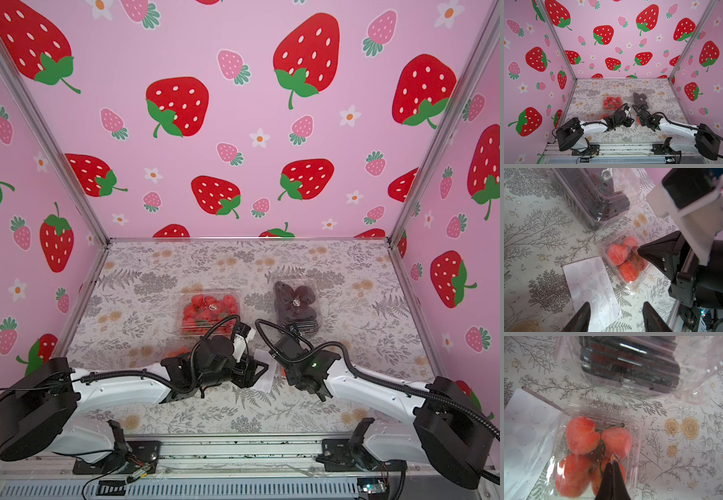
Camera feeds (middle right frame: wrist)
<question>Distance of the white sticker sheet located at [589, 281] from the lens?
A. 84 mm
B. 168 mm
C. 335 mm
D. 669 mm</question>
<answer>B</answer>
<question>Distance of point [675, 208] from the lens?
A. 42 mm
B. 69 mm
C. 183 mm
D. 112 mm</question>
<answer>B</answer>
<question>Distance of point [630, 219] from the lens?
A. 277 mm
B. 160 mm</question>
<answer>A</answer>
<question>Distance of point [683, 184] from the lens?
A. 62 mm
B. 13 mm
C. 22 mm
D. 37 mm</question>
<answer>A</answer>
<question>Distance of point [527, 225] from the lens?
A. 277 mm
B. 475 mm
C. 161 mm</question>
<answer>C</answer>
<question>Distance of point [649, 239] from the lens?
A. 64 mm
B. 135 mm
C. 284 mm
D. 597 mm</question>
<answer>C</answer>
